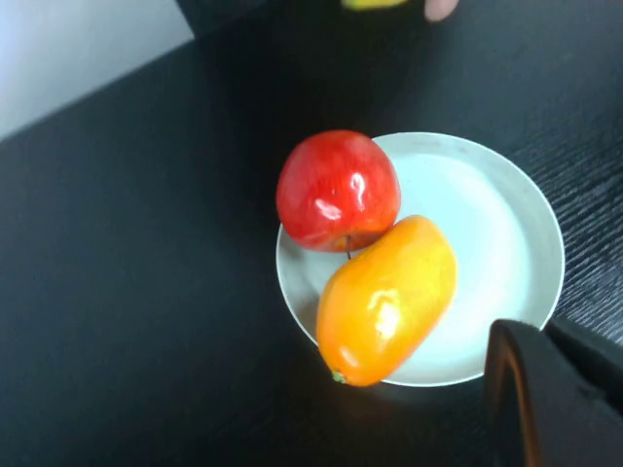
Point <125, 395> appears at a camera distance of 0.406 meters.
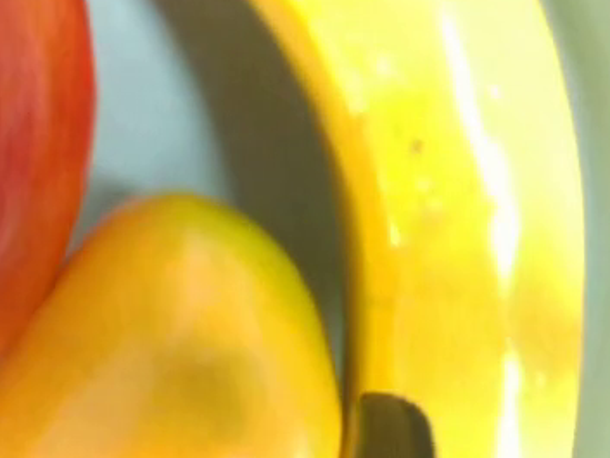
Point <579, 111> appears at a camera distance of 0.165 meters.
